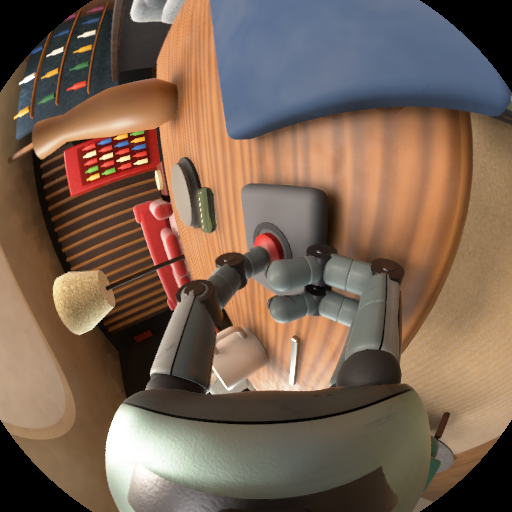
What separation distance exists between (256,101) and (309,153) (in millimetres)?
46

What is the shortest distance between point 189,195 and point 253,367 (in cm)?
29.0

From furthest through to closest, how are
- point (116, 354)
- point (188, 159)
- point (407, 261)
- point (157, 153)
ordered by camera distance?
1. point (116, 354)
2. point (157, 153)
3. point (188, 159)
4. point (407, 261)

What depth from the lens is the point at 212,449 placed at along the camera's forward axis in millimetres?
17

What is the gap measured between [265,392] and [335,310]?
6.6cm

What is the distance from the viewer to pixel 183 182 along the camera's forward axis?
251mm

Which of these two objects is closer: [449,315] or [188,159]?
[188,159]

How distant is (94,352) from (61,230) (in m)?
2.85

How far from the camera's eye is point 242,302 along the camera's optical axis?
0.28 meters

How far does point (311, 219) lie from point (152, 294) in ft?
15.06

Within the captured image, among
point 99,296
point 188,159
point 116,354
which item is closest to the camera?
point 188,159

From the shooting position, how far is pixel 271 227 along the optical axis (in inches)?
5.00

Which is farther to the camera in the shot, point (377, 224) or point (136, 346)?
point (136, 346)

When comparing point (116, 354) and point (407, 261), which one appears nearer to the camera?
point (407, 261)

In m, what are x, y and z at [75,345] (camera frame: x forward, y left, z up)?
(2.071, 3.644, -1.807)

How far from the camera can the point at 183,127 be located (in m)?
0.24

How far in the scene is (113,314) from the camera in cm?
336.6

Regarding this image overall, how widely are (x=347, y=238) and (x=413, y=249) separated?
4.1 cm

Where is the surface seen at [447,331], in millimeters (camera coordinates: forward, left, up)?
(484, -939, -370)

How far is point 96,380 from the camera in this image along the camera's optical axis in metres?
2.12

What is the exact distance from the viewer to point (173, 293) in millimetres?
3161

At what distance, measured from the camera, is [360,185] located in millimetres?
81

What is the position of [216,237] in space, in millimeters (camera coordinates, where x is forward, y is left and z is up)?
(273, 60, 28)
